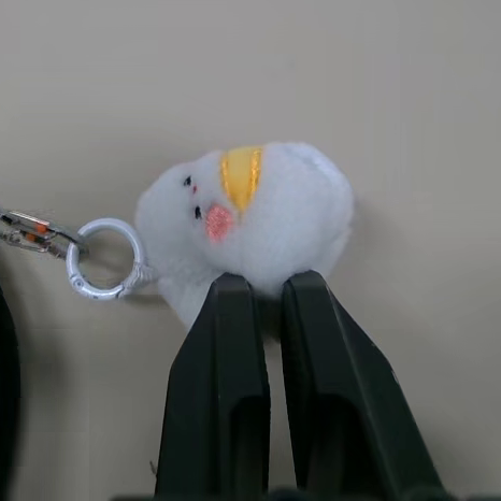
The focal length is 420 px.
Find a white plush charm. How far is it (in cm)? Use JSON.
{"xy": [256, 213], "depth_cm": 8.9}
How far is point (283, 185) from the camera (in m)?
0.090
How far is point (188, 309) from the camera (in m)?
0.101
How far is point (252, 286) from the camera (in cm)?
8.7
